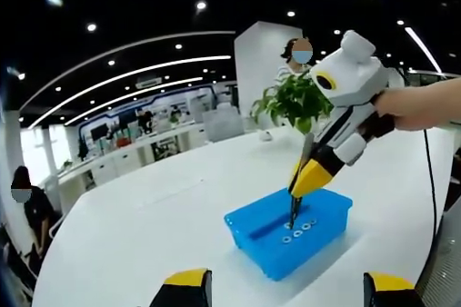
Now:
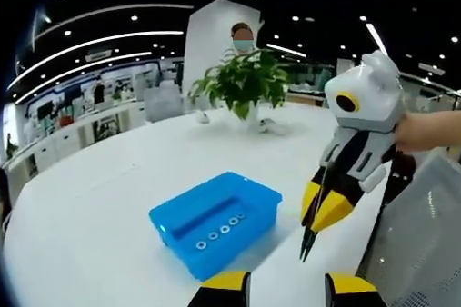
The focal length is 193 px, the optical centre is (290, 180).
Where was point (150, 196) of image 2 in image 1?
[219, 206]
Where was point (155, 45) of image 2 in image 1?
[205, 71]
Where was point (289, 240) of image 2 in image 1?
[359, 244]
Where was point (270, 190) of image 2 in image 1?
[340, 196]
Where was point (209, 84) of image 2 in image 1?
[269, 103]
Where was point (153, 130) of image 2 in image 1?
[215, 148]
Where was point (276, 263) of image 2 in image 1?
[347, 265]
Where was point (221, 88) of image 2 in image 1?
[281, 106]
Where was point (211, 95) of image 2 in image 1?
[272, 114]
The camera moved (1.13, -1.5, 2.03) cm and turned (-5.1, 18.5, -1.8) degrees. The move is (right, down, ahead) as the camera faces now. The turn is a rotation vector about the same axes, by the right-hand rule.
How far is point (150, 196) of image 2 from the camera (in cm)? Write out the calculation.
Match in image 1: (219, 206)
Lens distortion: too large to triangulate
Depth ~ 31.9 cm
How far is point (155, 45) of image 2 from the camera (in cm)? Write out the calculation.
Match in image 1: (205, 71)
Lens distortion: too large to triangulate
Depth ~ 276.8 cm
